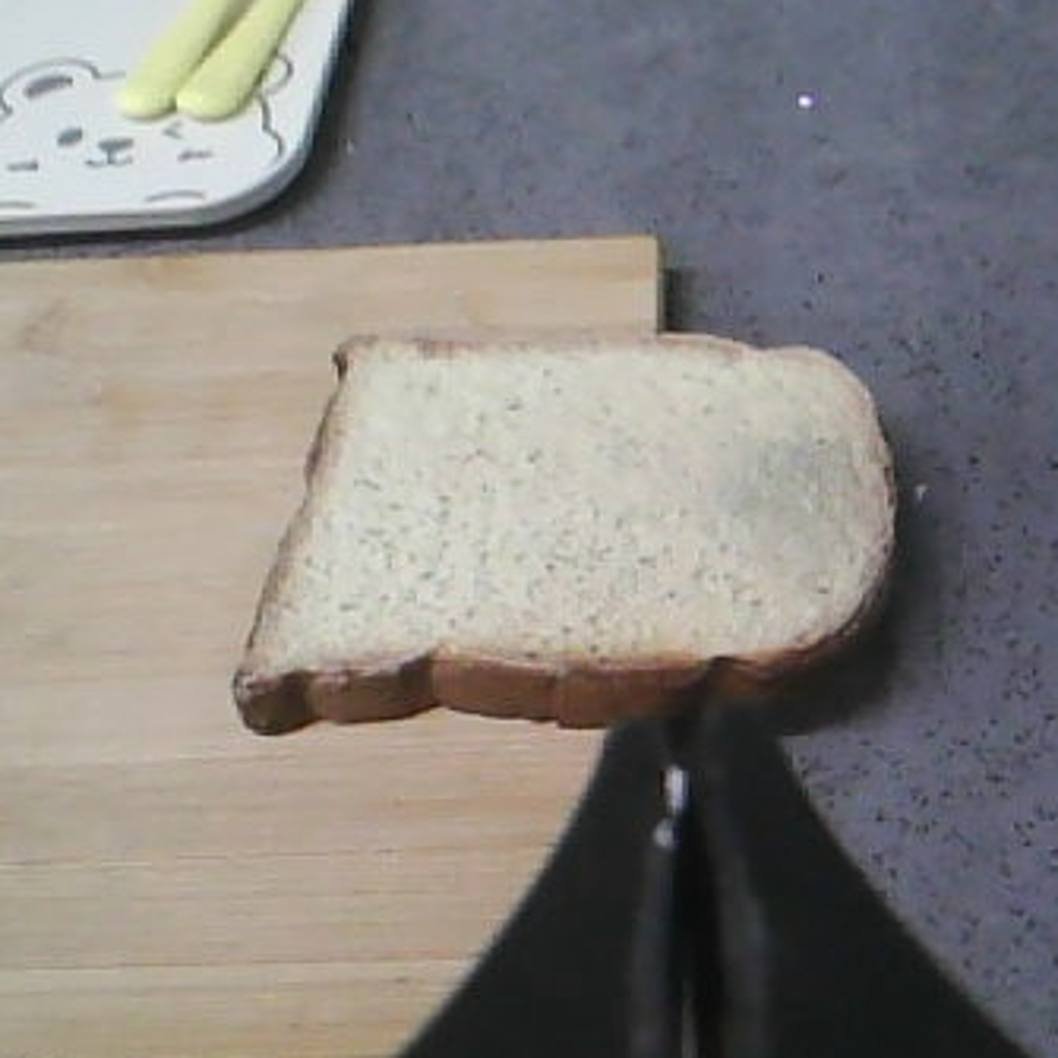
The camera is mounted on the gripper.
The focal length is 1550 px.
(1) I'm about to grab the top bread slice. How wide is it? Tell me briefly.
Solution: 5.4 in
